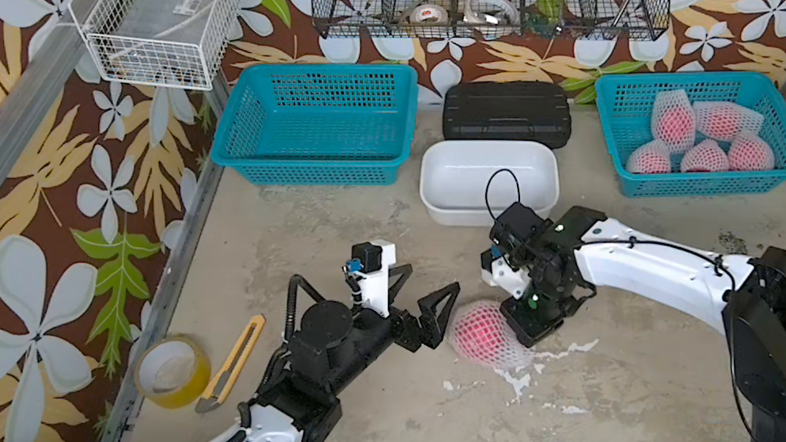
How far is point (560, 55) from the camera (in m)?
1.17
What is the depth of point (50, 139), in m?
0.74
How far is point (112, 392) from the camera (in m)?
0.90
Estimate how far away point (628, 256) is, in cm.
59.4
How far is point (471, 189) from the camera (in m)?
1.01
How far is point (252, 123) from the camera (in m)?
1.15
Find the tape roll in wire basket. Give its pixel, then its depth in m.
(427, 13), 0.981 m
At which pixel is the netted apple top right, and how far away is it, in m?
(719, 120), 1.125 m
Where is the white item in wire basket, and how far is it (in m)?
(481, 8), 1.010 m
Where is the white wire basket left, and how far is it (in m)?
(161, 9), 0.868 m
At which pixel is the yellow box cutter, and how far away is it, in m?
(224, 384), 0.857 m
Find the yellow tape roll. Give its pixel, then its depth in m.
(174, 371), 0.880 m
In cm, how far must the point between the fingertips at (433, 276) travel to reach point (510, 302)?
11.4
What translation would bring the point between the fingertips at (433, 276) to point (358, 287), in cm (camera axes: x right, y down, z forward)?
-8.4, -0.7, -10.6
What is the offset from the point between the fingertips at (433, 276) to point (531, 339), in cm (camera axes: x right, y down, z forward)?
13.3, 7.3, -4.8
